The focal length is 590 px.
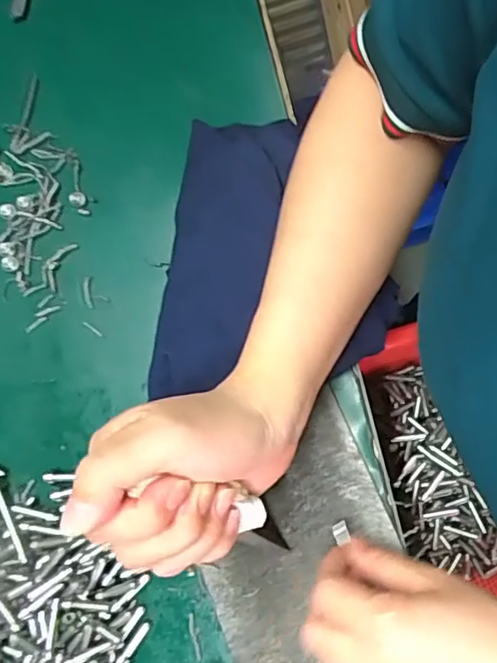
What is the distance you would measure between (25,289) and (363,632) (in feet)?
0.944

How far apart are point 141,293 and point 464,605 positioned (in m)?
0.259

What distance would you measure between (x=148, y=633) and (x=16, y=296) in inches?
8.67

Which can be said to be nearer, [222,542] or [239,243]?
[222,542]

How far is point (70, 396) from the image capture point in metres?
0.379

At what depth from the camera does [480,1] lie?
223 mm

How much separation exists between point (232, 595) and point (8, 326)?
21.6cm

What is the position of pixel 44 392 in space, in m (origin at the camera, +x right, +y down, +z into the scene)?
(-0.120, 0.040, 0.381)

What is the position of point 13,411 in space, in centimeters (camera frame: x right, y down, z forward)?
(-13.9, 5.2, 38.3)

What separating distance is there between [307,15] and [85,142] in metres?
0.439

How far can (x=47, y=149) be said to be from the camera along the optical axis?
421 mm

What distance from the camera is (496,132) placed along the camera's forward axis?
20.7cm

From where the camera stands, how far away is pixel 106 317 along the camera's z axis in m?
0.387

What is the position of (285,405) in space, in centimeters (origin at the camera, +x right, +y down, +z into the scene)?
(1.9, 3.7, 28.1)

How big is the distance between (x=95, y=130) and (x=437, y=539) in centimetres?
37.5

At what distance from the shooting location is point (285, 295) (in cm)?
28.8

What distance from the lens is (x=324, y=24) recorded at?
73.5cm

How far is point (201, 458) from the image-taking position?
24.7 centimetres

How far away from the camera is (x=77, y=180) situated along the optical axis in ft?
1.356
